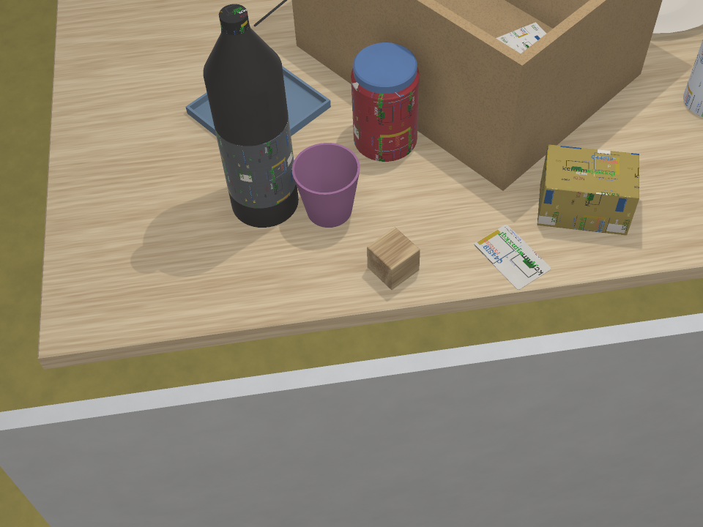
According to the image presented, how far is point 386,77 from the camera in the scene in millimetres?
1170

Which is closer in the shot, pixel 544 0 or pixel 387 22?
pixel 387 22

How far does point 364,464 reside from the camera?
1101mm

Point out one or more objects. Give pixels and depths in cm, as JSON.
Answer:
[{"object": "block", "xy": [393, 258], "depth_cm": 113.1}, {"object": "card", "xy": [512, 257], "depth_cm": 118.1}]

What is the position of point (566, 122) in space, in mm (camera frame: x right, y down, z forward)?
(285, -187, 1261)

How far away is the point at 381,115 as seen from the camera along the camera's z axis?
47.19 inches

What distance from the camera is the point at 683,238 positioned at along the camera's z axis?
46.81 inches

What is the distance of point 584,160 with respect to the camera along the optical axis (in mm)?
1169

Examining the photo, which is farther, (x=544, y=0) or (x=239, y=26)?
(x=544, y=0)

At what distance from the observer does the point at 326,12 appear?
1.298m

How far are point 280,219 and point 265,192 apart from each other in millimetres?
64

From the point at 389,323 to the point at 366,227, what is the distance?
997 mm

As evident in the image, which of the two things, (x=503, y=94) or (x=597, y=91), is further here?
(x=597, y=91)

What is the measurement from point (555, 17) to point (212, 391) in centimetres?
80.1

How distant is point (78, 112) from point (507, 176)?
2.000 ft

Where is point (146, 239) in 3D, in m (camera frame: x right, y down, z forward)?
(-0.262, -0.030, 1.216)

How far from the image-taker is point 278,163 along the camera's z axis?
113.6 cm

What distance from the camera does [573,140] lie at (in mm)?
1289
